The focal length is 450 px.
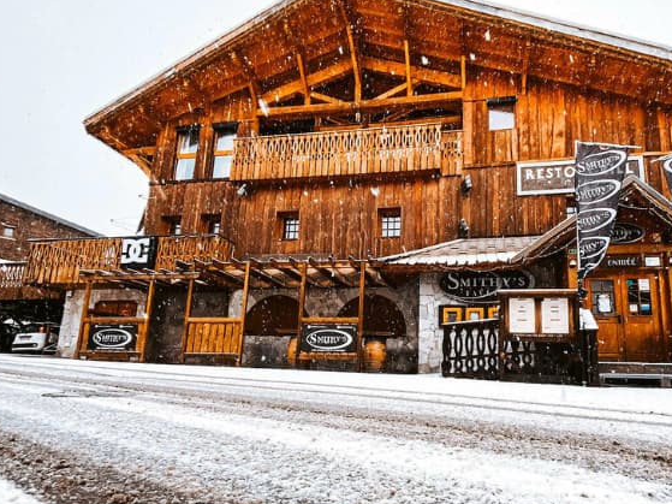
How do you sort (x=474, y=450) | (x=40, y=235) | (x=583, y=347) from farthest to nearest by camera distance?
(x=40, y=235)
(x=583, y=347)
(x=474, y=450)

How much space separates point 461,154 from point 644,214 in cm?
488

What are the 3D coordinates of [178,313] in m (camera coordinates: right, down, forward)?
(-4.91, 1.92, 14.14)

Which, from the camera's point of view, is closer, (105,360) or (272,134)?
(105,360)

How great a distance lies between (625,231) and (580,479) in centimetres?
1007

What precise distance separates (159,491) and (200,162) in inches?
611

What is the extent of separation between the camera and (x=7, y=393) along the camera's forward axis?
8.99ft

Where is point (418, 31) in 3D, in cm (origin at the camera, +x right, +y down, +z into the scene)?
(237, -628, 1314)

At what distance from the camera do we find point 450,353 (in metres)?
8.20

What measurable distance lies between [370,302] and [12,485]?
12.0m

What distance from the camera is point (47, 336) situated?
18.3 metres

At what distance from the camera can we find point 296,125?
15.8 meters

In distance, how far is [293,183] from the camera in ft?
46.7

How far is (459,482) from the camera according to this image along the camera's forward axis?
1.05 meters

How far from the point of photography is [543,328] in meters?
7.01

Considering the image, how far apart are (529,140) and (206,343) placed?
1034cm

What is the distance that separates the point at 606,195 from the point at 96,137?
1570cm

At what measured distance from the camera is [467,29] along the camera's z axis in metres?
12.6

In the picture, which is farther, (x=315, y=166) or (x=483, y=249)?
(x=315, y=166)

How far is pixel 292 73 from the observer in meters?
15.3

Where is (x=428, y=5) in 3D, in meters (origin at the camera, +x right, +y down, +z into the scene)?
(2.42, -6.43, 12.04)

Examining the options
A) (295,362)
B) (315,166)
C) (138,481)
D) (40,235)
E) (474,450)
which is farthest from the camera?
(40,235)
